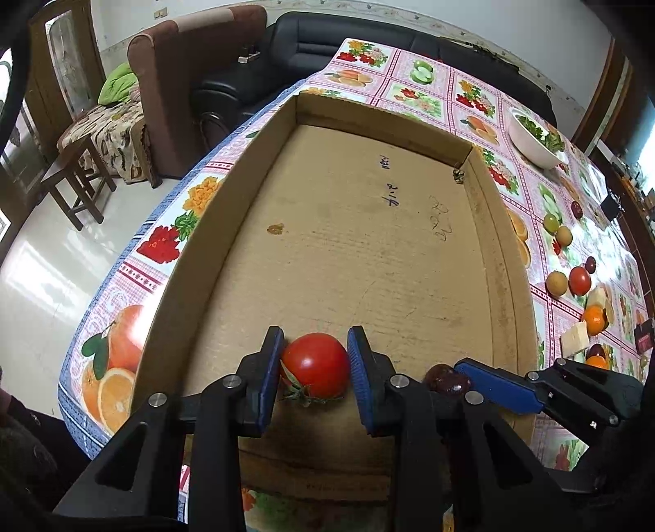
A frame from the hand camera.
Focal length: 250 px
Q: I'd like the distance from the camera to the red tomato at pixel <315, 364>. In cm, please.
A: 9.8 cm
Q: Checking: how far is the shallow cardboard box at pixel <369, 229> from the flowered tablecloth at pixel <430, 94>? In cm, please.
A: 38.0 cm
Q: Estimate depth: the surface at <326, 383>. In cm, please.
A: 9.8 cm
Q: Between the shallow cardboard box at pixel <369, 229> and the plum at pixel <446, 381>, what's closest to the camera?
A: The plum
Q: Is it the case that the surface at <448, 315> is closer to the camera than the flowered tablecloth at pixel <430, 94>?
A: Yes
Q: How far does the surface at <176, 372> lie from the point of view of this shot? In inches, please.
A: 4.3 in
